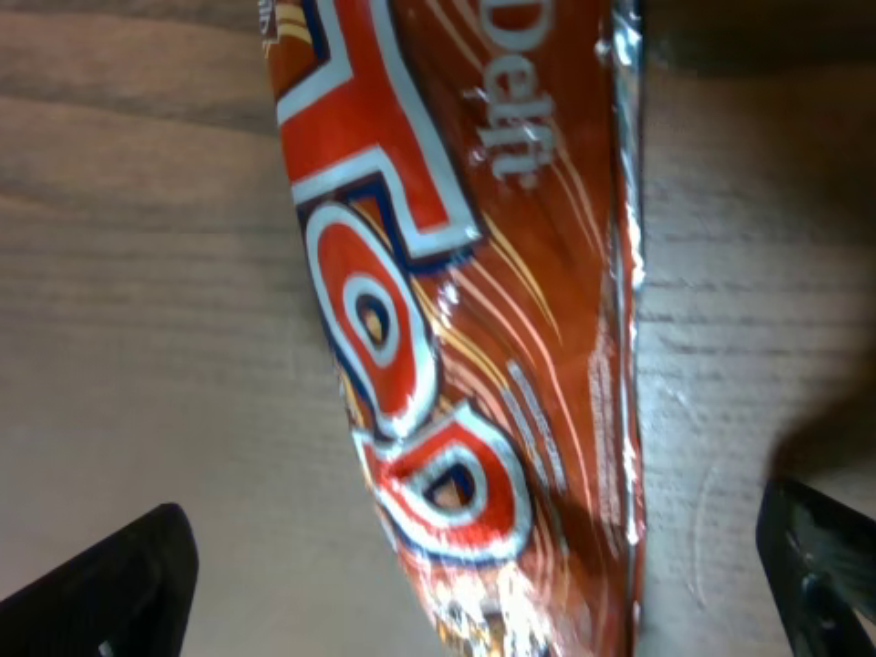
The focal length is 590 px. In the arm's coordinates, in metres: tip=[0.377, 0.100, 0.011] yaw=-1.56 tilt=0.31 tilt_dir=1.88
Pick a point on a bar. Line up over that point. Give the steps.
Bar: at (464, 329)
Spot straight below the gripper: (456, 543)
Error right in the picture ≈ 0.000 m
Error up in the picture ≈ 0.040 m
Picture right, in the arm's axes = (cos(yaw), sin(yaw)) = (cos(-1.56), sin(-1.56)) = (0.011, -1.000)
Picture up, in the arm's axes = (-sin(yaw), cos(yaw)) = (1.000, 0.011)
Move = error right × picture right + error up × picture up = 0.000 × (0.011, -1.000) + 0.040 × (1.000, 0.011) = (0.040, 0.000) m
New position = tip + move = (0.377, 0.100) + (0.040, 0.000) = (0.417, 0.100) m
Length of the move = √(0.040² + 0.000²) = 0.040 m
Lined up already (within 0.02 m)? 0.040 ≥ 0.02, so no
